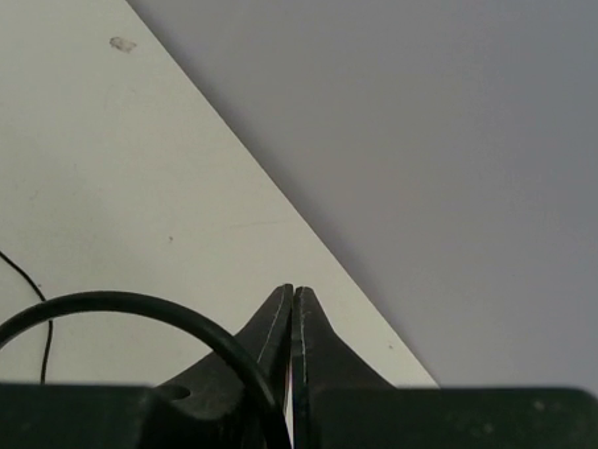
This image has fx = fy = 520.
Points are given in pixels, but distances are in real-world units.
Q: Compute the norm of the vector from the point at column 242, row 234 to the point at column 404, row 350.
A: about 258 mm
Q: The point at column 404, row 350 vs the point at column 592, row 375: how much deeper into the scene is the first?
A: about 132 mm
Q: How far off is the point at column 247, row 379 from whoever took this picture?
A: about 81 mm
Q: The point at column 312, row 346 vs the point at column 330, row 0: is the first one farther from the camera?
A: no
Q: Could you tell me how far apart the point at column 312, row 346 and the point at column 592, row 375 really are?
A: about 550 mm
